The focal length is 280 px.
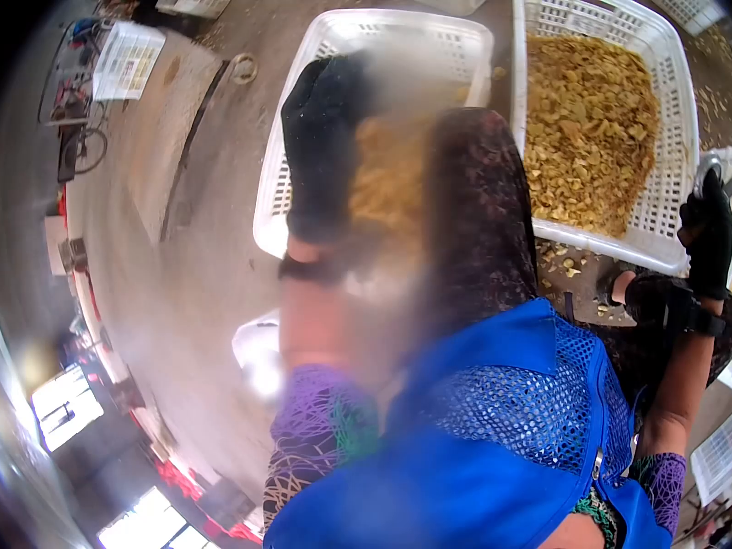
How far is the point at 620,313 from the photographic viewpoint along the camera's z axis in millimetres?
510

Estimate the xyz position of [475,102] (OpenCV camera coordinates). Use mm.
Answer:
(157, -258, 338)

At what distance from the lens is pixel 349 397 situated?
0.794 feet

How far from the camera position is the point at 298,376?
26.2 centimetres

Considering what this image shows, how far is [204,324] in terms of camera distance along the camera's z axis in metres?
1.286

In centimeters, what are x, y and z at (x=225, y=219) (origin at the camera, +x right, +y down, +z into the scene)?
(-57.3, -22.2, 103.1)

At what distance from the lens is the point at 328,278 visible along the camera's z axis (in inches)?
10.75

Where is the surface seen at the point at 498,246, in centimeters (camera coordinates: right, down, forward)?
(14.3, -3.1, 28.0)

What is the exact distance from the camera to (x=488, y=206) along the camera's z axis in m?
0.267

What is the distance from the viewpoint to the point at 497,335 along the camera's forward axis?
0.267m

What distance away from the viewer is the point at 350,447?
0.200 meters

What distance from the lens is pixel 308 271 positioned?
0.885 ft

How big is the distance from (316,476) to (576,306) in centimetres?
69.9
